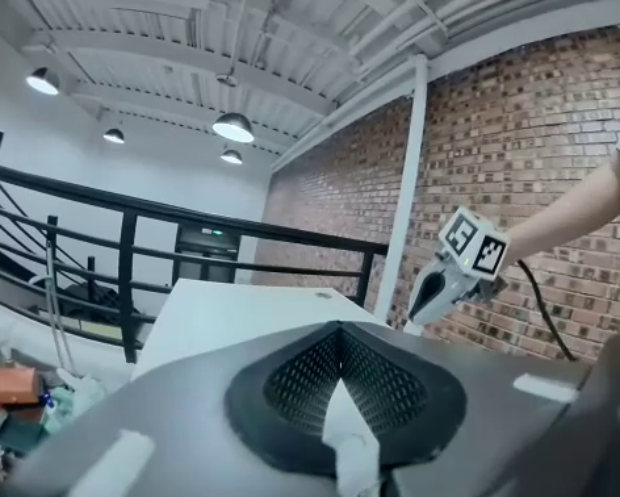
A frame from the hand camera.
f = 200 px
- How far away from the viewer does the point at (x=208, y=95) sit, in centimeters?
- 307.7 cm.
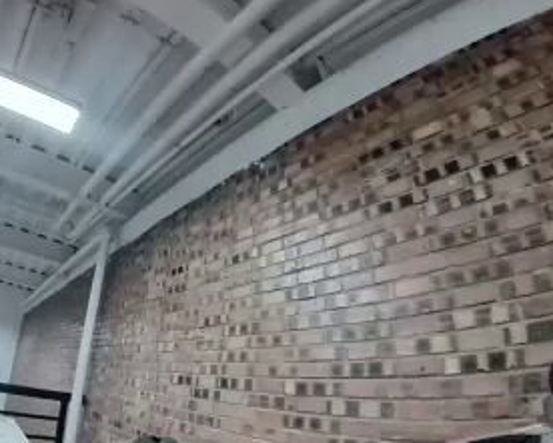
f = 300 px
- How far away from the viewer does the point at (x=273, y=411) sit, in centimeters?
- 105.7 cm.
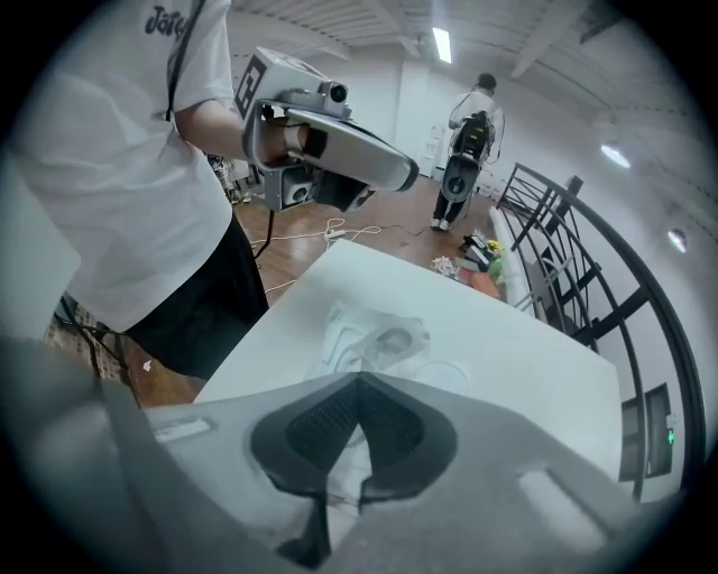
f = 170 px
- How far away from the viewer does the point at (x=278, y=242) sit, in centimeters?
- 160.1 cm.
